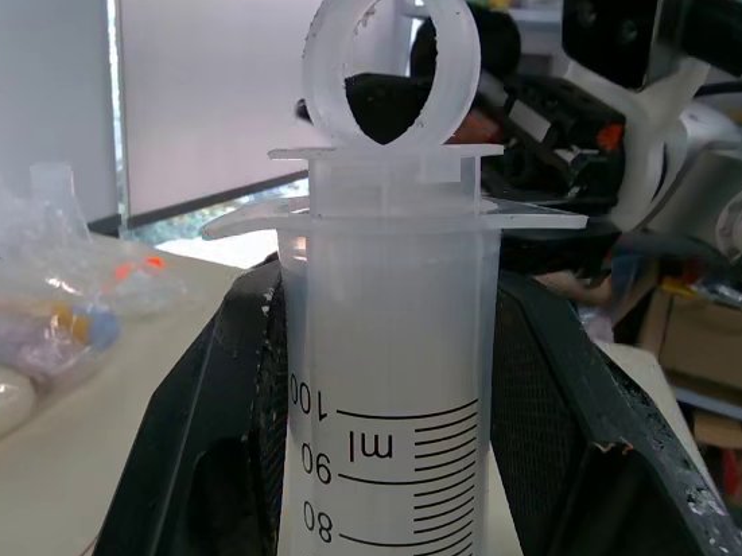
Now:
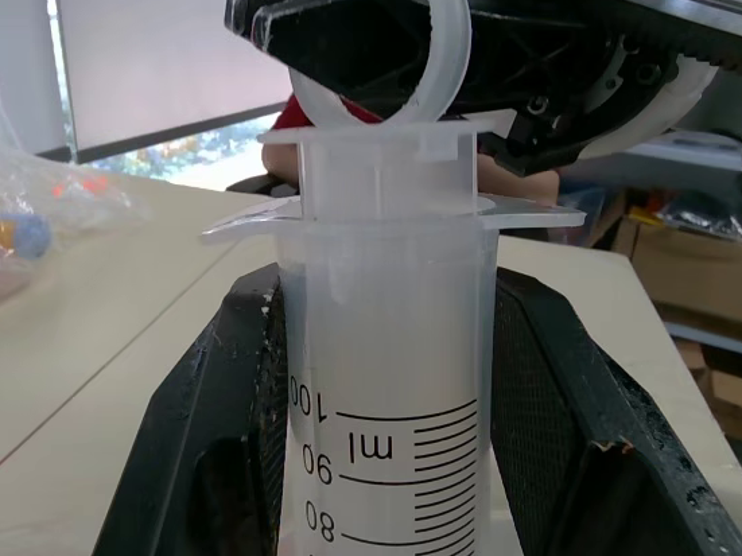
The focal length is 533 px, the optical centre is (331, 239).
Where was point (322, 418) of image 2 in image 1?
moved
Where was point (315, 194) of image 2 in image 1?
moved
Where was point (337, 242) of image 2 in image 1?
moved
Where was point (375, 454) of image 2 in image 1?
moved
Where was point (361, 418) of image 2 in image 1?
moved
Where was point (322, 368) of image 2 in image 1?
moved
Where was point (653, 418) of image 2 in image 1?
on the gripper
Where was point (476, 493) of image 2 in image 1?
on the gripper
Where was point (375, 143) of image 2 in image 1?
moved
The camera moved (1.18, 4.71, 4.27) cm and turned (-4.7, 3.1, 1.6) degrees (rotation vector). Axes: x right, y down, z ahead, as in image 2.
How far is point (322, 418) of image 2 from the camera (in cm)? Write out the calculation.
Same point in image 1: it moved, so can't triangulate
Depth ~ 8.6 cm
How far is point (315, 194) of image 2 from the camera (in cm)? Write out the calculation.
Same point in image 1: it moved, so can't triangulate
Depth ~ 8.5 cm
